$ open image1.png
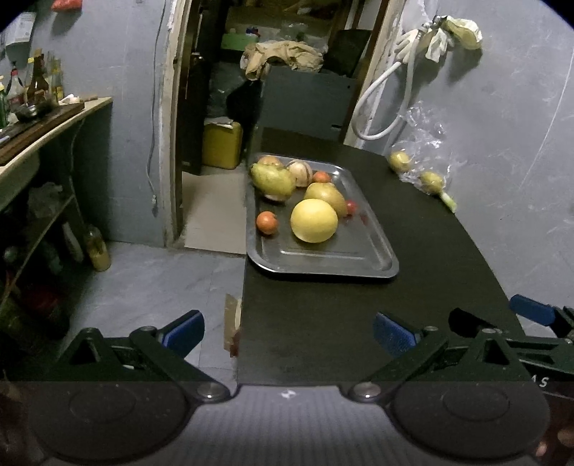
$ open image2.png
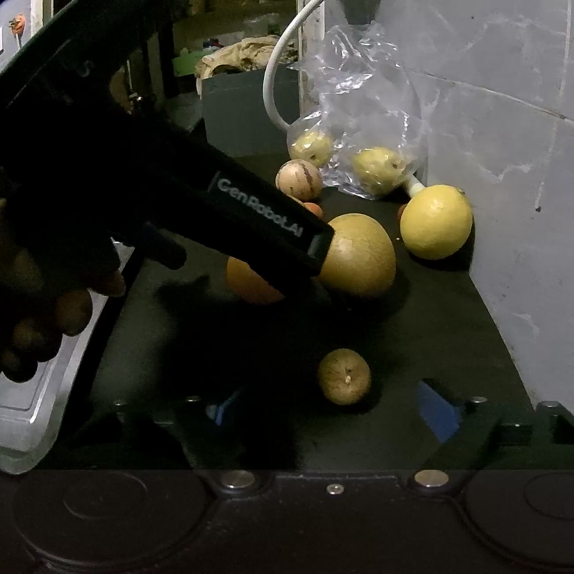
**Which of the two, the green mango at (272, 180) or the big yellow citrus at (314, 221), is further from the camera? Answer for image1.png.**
green mango

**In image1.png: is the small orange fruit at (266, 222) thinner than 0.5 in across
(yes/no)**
no

